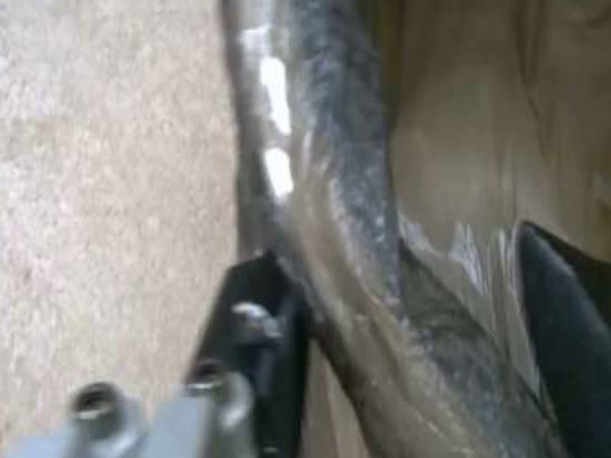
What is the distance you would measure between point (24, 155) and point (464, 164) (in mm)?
261

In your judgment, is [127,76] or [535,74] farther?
[127,76]

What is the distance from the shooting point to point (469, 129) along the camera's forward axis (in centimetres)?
32.9

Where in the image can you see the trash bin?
(345, 204)

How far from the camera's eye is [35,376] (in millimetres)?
296

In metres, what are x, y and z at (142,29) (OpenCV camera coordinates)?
(-0.103, -0.095, 0.368)

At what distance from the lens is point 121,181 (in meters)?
0.335

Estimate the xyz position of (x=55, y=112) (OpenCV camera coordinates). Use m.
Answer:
(-0.148, -0.052, 0.346)

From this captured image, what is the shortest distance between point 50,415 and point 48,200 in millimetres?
93

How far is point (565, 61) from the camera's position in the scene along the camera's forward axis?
29.0cm

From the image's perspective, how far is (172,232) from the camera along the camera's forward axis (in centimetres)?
32.6

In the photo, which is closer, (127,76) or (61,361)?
(61,361)

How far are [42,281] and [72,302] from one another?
0.019 metres

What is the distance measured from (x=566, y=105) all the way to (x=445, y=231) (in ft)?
0.288

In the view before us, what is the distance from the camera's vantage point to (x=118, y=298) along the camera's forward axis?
1.025 feet

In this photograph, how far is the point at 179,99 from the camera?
35.4cm

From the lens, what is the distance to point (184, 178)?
33.8 centimetres

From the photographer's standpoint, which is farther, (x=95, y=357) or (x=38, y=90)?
(x=38, y=90)
